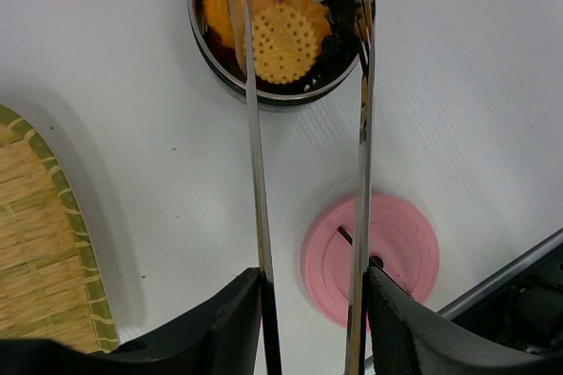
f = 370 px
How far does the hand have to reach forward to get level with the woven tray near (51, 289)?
0.06 m.
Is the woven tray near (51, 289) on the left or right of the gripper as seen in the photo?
Left.
